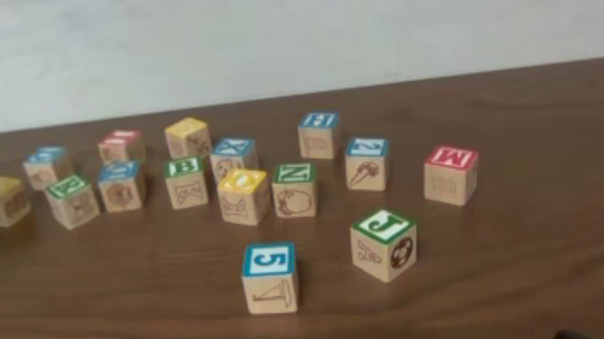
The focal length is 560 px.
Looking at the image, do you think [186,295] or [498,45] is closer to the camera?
[186,295]

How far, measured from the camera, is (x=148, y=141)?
0.56m

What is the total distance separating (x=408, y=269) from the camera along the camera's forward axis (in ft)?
1.17

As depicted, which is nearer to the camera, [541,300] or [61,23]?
[541,300]

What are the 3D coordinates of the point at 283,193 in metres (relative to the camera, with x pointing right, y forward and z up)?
(-0.015, 0.411, -0.018)

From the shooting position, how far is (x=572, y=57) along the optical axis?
61.4cm

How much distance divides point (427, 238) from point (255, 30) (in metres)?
0.31

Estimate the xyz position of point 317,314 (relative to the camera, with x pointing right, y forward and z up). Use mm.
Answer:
(9, 331, -86)

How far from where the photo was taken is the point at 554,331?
1.004 ft

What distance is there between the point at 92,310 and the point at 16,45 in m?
0.36

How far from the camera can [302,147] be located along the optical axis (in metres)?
0.49

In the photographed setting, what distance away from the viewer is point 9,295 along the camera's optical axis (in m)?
0.37

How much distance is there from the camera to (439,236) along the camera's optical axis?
384mm

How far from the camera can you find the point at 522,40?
0.60 metres

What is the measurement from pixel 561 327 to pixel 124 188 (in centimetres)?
31.8

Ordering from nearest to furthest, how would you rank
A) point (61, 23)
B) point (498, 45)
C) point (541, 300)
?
point (541, 300) < point (61, 23) < point (498, 45)

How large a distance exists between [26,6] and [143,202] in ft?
0.88

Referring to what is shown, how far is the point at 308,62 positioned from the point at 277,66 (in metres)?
0.03

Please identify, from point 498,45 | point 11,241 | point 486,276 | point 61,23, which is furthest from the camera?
point 498,45

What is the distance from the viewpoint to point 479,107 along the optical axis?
54.2cm

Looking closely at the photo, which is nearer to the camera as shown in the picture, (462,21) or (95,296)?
(95,296)

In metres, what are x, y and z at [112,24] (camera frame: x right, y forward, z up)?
(-0.198, 0.571, 0.151)

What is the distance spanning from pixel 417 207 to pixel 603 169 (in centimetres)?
14.3
